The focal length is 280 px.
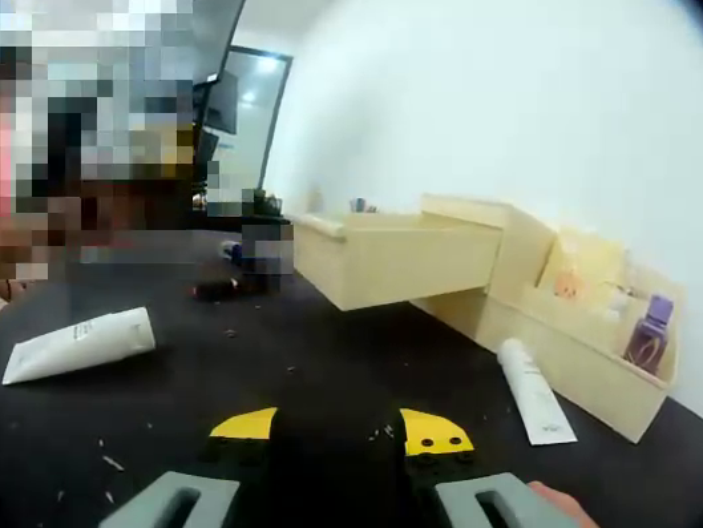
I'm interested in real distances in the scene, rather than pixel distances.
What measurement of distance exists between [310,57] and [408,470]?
2269mm

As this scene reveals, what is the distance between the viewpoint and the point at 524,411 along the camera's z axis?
14.3 cm

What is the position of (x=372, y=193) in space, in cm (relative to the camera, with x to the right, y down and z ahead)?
(6.7, -22.2, 86.4)

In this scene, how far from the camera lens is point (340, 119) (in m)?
1.103

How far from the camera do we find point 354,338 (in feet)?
0.762

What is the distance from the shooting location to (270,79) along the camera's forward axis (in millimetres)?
2183

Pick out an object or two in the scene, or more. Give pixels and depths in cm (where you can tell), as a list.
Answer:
- table [319,350]: 20.1 cm
- small dark bottle [218,287]: 25.7 cm
- purple bottle [649,330]
- cream wooden organiser [573,323]: 22.2 cm

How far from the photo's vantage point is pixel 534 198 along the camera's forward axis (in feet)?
1.331

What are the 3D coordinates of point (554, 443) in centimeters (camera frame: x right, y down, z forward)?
(13.0, 10.9, 11.4)

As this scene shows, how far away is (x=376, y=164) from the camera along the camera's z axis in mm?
849

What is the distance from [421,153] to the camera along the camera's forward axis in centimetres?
66.9

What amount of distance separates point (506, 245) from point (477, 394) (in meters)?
0.157

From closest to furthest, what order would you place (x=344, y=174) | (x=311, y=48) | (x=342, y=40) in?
(x=344, y=174)
(x=342, y=40)
(x=311, y=48)

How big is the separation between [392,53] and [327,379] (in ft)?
3.435

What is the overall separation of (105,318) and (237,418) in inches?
4.31

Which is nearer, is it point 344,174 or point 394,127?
point 394,127

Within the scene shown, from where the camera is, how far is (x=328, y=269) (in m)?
0.201

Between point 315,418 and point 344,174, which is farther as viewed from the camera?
point 344,174
